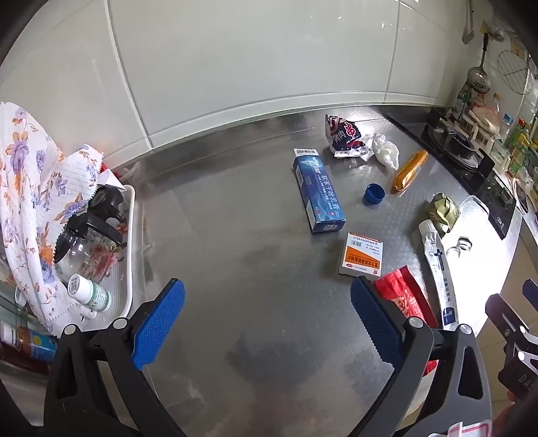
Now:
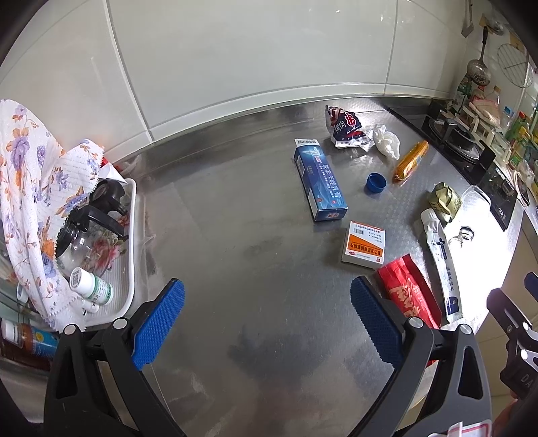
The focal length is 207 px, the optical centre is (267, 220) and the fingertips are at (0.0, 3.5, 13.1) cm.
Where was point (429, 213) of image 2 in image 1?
[427, 224]
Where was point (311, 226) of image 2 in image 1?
[309, 237]
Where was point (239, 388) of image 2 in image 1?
[236, 394]
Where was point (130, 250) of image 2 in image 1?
[128, 258]
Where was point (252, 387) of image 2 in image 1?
[249, 393]
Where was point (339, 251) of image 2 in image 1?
[336, 261]
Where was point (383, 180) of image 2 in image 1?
[382, 190]
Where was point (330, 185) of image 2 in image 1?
[328, 197]
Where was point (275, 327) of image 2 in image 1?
[272, 336]
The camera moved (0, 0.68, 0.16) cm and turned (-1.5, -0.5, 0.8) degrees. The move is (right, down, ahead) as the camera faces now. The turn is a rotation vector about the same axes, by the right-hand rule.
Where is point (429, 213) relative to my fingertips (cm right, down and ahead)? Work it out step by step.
Same point in image 1: (427, 224)
Lens distortion: too large to triangulate
Depth: about 23.5 cm
Right of the camera: about 23.7 cm
Down from the camera: about -1.1 cm
Offset = (right, down, depth) - fingertips = (23.7, -1.1, 23.5) - (0.0, 3.5, 13.1) = (23.7, -4.6, 10.4) cm
If I closed now, would that point be between the fingertips? no
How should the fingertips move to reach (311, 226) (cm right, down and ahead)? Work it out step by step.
Same point in image 1: (309, 237)
Lens distortion: small
With the camera's turn undone = (309, 237) rotated by (1.5, 0.5, -0.8) degrees = (311, 231)
Disparity in y = 231 - 226 = 5 px, too small to triangulate
Depth: about 26.5 cm
Right of the camera = (x - centre x) * depth / focal length = (311 - 267) * 26.5 / 207 = 5.6 cm
Down from the camera = (y - centre y) * depth / focal length = (226 - 220) * 26.5 / 207 = 0.8 cm
Offset = (right, down, depth) - fingertips = (5.6, 0.8, 26.5) - (0.0, 3.5, 13.1) = (5.6, -2.7, 13.4) cm
If I closed now, would that point be between the fingertips? no
